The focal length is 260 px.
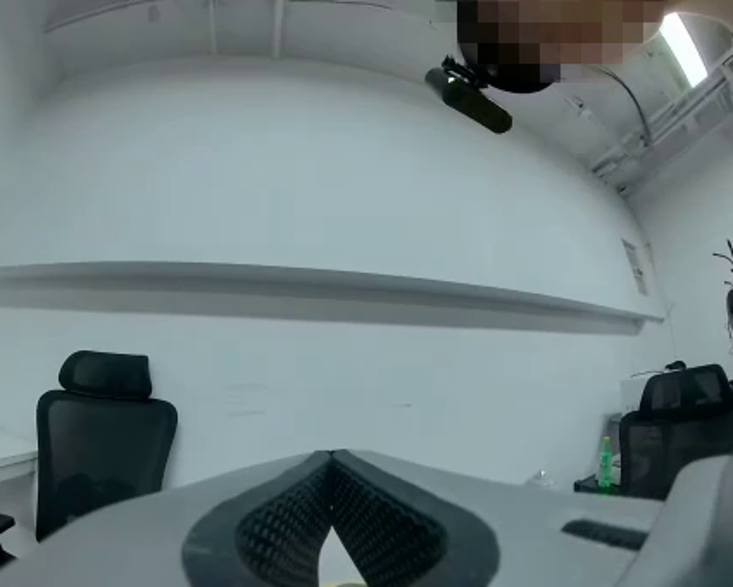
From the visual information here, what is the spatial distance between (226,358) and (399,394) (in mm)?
718

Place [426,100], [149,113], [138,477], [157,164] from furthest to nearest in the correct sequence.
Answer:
[426,100] → [149,113] → [157,164] → [138,477]

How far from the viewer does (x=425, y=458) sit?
981mm

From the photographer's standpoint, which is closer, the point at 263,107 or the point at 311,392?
the point at 311,392

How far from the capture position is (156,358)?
2.583ft

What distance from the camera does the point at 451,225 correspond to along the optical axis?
1258mm

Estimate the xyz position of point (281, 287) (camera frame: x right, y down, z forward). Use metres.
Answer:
(-0.351, -0.029, 1.050)

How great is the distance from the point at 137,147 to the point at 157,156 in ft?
0.530

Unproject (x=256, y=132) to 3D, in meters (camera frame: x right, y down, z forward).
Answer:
(-0.516, -0.814, 1.121)

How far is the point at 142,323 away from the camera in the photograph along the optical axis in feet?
2.663

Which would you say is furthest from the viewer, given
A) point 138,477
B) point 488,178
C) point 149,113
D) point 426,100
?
point 426,100

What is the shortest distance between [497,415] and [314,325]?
991 mm

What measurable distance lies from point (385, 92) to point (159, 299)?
6.038ft

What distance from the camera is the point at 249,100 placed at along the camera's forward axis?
1.198 m

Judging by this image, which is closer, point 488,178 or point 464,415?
point 464,415

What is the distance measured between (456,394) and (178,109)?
2041mm

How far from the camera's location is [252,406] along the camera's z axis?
2.791 feet

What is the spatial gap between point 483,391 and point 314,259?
3.258 ft

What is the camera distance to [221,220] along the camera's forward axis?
35.68 inches

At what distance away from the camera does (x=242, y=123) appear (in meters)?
1.119

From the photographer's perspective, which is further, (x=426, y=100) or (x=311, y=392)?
(x=426, y=100)

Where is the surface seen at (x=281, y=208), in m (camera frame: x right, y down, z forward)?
(-0.335, -0.354, 1.005)

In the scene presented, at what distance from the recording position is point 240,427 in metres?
0.809
